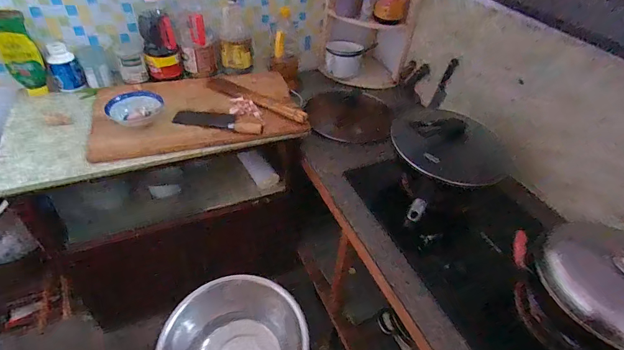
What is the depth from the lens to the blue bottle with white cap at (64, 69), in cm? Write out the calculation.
Edges: (54, 41), (75, 91)
True span parallel to the image plane ~ 16.4 cm
Span in the image = sqrt((75 - 54)**2 + (91 - 41)**2) = 54 px
Focal length ~ 350 px
Distance from the camera = focal length * true span / span in the image = 350 * 16.4 / 54 = 106.3 cm
